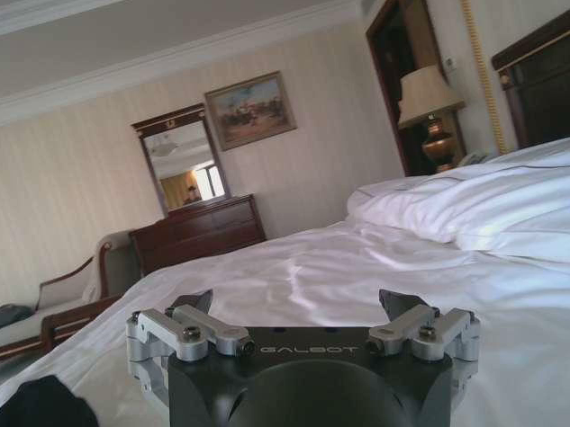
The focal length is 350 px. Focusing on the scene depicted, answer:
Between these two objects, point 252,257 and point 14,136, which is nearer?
point 252,257

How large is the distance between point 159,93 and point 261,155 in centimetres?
116.7

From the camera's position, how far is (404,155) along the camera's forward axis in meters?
3.476

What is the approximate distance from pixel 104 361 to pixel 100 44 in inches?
122.33

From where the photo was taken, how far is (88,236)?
347.6 centimetres

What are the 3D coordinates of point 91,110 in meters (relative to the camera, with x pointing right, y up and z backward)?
(-1.902, 1.019, -3.421)

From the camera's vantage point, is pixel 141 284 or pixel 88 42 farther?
pixel 88 42

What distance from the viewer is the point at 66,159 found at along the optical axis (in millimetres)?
3427

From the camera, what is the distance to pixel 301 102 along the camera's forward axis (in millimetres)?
3539

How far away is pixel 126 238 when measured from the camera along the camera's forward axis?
302.4cm

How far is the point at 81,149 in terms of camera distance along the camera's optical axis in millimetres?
3433

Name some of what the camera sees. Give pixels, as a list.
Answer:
- mirror [180,169]

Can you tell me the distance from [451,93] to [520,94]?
19.63 inches

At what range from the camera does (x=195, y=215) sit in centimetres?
309.0

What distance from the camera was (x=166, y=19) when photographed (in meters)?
2.878

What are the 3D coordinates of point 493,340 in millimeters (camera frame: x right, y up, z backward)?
(228, -140, -387)

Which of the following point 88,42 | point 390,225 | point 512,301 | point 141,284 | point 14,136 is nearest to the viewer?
point 512,301

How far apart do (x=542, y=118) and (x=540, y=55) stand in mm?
290
